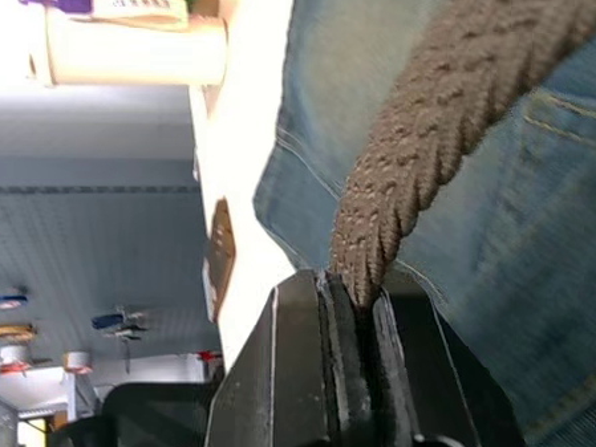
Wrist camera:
How far from the camera would you say the surface at <376, 276> is? (in centimetres) Format: JSON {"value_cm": 7.4}
Relative to the camera, is the surface at <324, 386> nearer than the surface at <478, 177>? Format: JSON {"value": true}
Need to know if the surface at <218, 118> is further from the camera than the surface at <351, 51>. Format: JSON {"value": true}
Give me the range from the camera to the surface at <396, 297>. (in centimetres) Format: JSON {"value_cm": 7.2}
